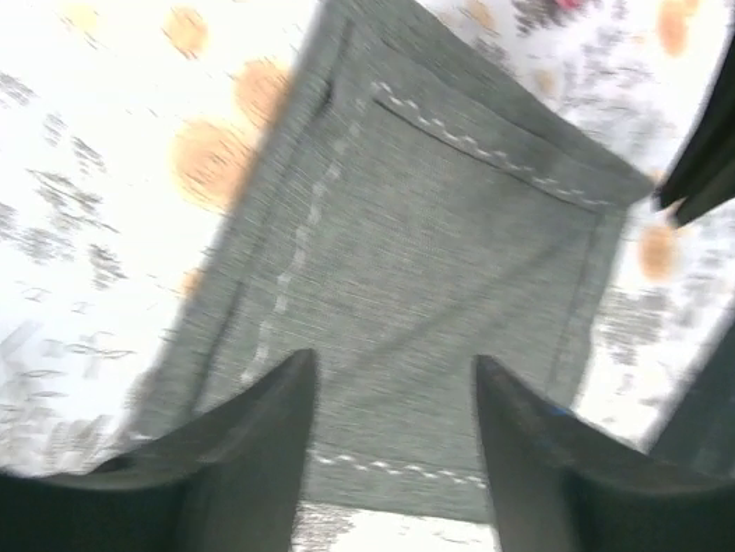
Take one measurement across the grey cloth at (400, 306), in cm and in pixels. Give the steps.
Physical span ≈ 24.3 cm
Opposite edges: (310, 500), (507, 76)
Span in the image = √((507 − 310)² + (500 − 76)²) = 468 px
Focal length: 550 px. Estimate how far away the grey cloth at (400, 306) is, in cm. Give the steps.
Depth = focal length × physical span / span in the image = 550 × 24.3 / 468 = 28.6 cm
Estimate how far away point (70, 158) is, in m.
0.205
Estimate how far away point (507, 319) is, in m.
0.324
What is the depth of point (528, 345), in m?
0.333
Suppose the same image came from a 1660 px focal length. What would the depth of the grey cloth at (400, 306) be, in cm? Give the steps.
Depth = focal length × physical span / span in the image = 1660 × 24.3 / 468 = 86.2 cm
